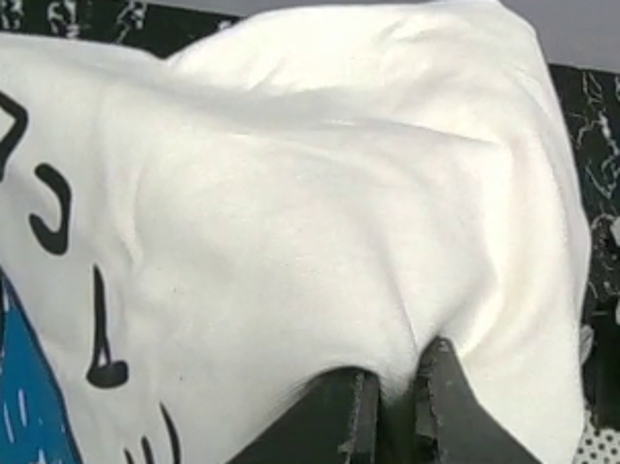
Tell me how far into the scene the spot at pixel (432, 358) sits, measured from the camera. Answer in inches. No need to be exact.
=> Roughly 5 in.
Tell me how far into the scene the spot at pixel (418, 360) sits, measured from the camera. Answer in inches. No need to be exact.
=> Roughly 5 in.
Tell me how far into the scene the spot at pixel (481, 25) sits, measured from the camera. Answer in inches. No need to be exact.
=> Roughly 8 in.
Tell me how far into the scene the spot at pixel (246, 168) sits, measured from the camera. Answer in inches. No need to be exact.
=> Roughly 6 in.
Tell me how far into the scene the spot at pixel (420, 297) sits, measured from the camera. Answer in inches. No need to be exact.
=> Roughly 5 in.
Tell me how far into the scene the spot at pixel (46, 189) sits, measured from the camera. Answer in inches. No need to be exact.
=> Roughly 7 in.
